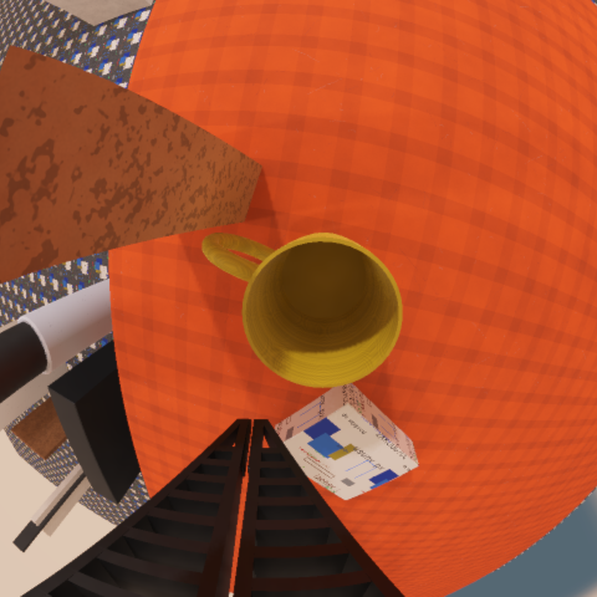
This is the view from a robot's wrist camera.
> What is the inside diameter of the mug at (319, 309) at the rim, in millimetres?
69 mm
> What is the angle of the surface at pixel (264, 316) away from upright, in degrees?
3 deg
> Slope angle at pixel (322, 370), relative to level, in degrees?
88 deg
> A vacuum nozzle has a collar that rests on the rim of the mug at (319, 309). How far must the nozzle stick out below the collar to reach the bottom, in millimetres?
79 mm
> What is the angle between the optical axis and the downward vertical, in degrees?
19 deg
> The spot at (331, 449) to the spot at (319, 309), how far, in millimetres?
120 mm
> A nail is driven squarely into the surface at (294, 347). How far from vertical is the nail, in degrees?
87 deg
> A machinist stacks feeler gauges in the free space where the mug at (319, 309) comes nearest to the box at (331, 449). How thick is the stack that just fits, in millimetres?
54 mm
